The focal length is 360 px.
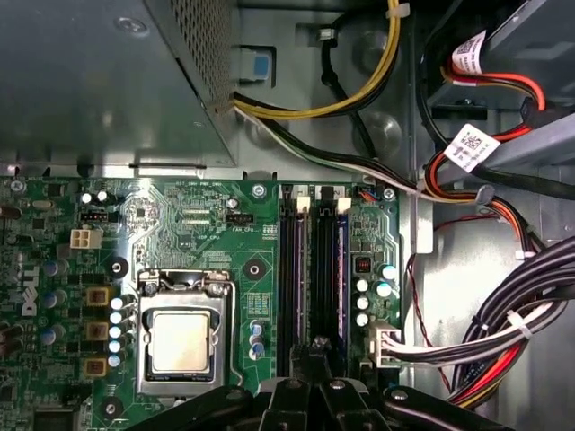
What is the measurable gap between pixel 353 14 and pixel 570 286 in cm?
18.4

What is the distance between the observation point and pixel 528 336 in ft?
0.457

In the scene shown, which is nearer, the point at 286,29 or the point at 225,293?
the point at 225,293

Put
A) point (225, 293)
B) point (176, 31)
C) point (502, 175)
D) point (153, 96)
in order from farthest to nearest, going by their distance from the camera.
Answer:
point (225, 293) > point (502, 175) > point (153, 96) > point (176, 31)

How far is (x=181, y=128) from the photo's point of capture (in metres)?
0.138

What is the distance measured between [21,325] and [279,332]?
14.0cm

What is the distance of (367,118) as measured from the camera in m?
0.213

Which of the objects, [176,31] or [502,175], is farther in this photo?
[502,175]

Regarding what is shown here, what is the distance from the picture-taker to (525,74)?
16.5cm

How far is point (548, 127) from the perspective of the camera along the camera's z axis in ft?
0.347

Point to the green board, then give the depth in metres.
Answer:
[215, 241], 0.196 metres

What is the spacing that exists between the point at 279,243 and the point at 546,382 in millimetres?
185

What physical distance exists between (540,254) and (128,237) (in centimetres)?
19.8

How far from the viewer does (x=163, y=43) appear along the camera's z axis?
77 mm

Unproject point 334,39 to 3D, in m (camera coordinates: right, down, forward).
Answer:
(0.029, -0.109, 0.213)

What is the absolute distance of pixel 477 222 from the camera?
8.53 inches

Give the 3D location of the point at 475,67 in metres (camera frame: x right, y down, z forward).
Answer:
(0.078, -0.063, 0.146)

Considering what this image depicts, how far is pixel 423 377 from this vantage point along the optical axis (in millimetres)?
206
